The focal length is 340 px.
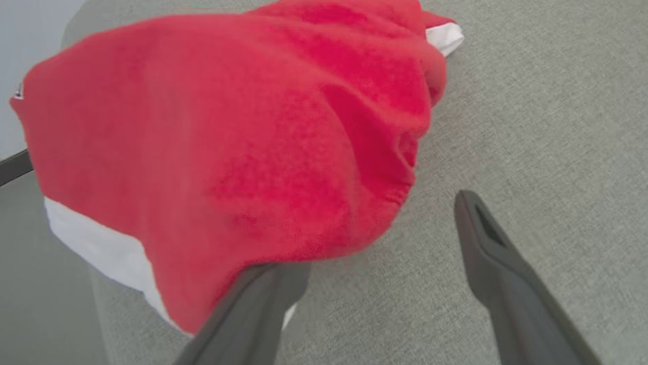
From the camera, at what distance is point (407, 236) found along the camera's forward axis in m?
0.180

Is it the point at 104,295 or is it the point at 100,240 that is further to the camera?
the point at 104,295

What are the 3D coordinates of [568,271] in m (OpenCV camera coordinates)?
(0.124, 0.046, 0.158)

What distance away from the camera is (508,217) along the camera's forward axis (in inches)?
6.78

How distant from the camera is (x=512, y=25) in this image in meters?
0.218

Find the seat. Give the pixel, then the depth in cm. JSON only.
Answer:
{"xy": [617, 115], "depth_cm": 18.4}

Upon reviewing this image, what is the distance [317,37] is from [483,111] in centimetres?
12.4

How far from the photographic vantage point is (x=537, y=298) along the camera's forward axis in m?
0.065

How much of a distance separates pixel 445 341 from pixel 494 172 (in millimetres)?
94

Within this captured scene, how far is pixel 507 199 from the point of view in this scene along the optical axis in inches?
6.93

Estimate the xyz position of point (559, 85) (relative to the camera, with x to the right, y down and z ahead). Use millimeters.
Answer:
(146, -61, 197)

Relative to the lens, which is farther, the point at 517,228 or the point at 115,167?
the point at 517,228

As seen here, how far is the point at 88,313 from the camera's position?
1.693ft

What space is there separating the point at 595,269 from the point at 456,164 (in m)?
0.089

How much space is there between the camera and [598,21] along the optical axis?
211mm

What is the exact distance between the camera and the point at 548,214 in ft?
0.558

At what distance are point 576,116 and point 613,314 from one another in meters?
0.113

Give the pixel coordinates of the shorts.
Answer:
(236, 136)

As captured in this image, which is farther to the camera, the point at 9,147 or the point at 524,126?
the point at 9,147
